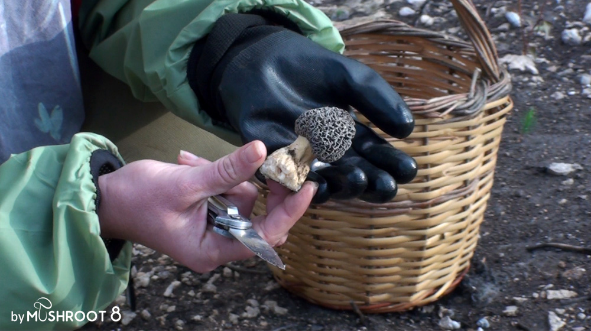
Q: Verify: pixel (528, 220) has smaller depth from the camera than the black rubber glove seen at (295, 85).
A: no
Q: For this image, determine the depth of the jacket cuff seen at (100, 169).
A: about 735 mm
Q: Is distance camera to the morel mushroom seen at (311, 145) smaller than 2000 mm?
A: yes
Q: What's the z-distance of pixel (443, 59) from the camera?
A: about 1082 mm
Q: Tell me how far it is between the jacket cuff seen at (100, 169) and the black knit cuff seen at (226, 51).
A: about 165 mm
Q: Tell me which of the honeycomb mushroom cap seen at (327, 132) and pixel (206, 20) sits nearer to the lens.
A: the honeycomb mushroom cap seen at (327, 132)
